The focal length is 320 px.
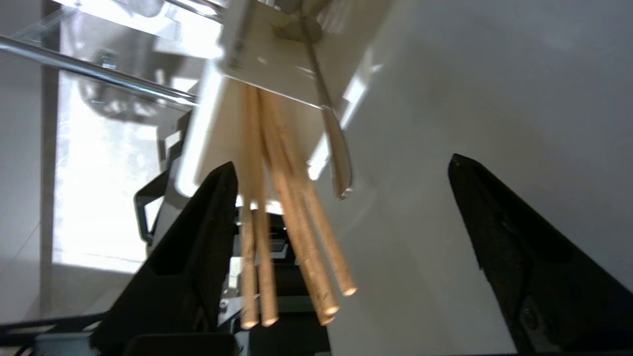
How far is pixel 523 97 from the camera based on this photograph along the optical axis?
137 millimetres

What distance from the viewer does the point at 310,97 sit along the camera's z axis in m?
0.187

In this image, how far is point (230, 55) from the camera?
0.552 ft

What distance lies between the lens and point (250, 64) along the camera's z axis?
0.175 metres

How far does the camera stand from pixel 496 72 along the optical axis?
5.67 inches

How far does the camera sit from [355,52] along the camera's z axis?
0.584ft

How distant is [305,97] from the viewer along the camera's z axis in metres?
0.185
